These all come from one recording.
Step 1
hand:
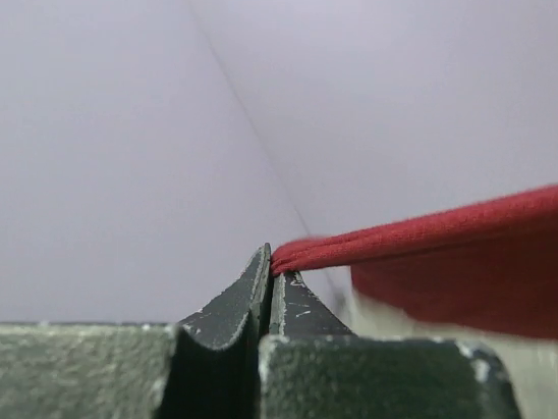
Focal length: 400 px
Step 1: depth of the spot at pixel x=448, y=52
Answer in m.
0.512 meters
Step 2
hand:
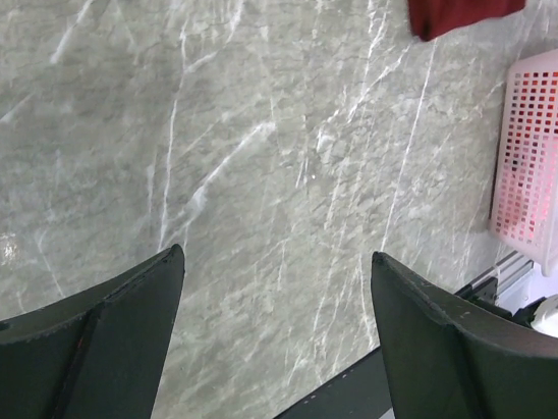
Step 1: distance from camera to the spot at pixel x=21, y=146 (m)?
0.341 meters
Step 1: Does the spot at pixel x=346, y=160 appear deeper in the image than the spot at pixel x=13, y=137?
Yes
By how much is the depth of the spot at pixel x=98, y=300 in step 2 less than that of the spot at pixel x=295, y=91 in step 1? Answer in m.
0.518 meters
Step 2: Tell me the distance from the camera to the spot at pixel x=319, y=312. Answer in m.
0.436 meters
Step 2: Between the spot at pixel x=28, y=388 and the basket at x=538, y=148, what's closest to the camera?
The spot at pixel x=28, y=388
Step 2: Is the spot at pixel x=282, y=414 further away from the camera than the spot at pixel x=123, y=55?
Yes
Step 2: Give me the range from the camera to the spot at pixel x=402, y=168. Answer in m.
0.471 meters
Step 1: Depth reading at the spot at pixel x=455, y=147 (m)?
0.590 meters
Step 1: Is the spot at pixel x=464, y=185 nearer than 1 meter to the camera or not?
Yes
